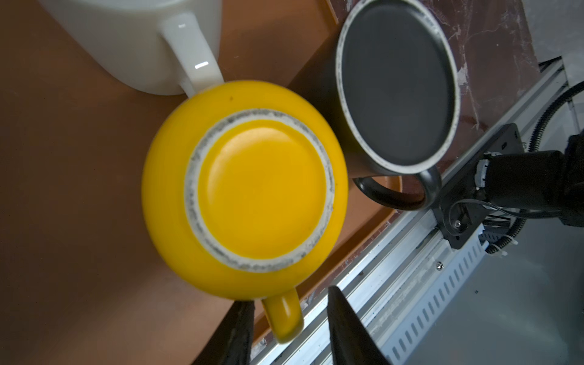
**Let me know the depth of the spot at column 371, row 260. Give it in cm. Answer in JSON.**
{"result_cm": 21.6}

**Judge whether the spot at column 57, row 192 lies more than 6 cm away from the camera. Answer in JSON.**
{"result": true}

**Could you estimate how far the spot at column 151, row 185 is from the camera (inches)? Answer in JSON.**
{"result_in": 2.5}

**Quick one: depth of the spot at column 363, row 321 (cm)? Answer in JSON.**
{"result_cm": 21.1}

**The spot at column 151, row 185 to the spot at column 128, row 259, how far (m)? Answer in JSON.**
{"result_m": 0.108}

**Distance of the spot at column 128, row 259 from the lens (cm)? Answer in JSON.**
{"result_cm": 13.7}

